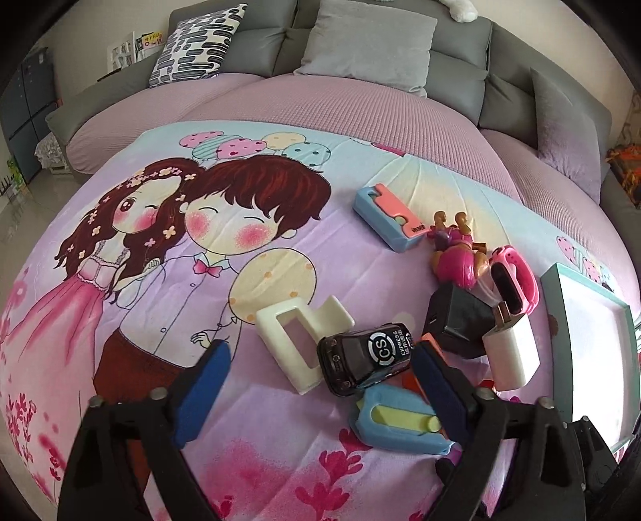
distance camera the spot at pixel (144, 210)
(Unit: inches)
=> ~7.9 inches
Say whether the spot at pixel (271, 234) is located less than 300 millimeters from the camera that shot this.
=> Yes
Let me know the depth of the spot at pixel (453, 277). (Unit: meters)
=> ~0.163 meters
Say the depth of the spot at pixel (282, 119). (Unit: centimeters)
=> ~36.3 centimeters
